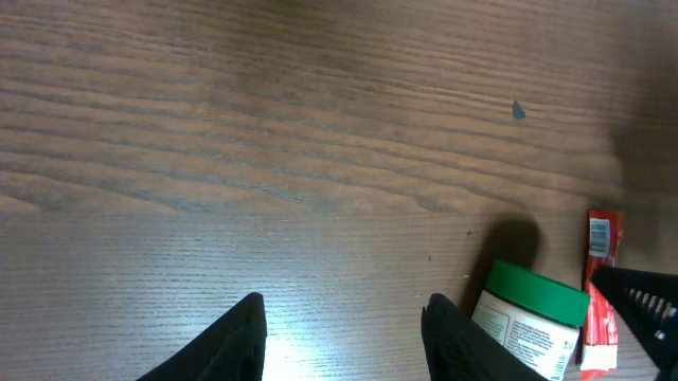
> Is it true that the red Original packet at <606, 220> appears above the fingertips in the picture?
yes
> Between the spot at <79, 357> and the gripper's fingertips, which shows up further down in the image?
the spot at <79, 357>
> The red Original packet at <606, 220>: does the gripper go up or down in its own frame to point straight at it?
down
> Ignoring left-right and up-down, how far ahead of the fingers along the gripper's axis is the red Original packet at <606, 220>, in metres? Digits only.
0.192
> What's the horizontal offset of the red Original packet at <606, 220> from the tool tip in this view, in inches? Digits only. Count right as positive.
9.3
